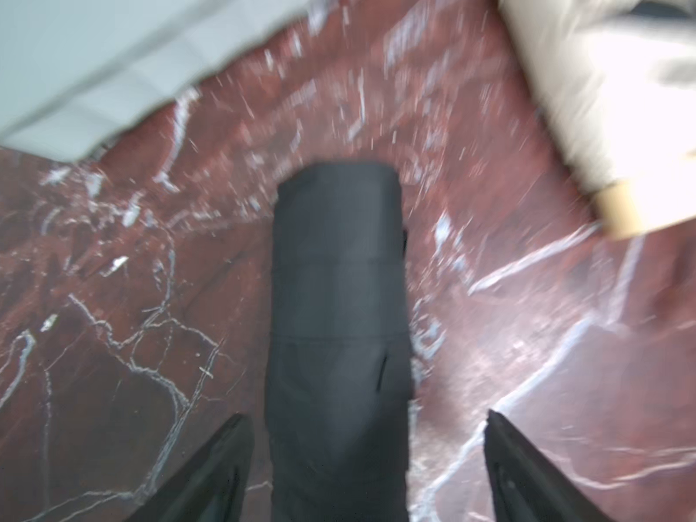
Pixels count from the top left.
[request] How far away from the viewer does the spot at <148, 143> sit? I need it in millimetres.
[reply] It's 183 millimetres away.
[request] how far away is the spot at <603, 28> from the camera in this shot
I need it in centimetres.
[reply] Estimated at 11.7 centimetres.
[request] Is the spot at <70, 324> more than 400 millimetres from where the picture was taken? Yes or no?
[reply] No
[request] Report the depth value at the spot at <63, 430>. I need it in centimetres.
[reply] About 17.2 centimetres from the camera.
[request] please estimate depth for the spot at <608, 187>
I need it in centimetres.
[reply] 12.8 centimetres.
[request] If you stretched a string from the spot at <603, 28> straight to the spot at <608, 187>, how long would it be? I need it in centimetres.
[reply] About 6.3 centimetres, straight-line.
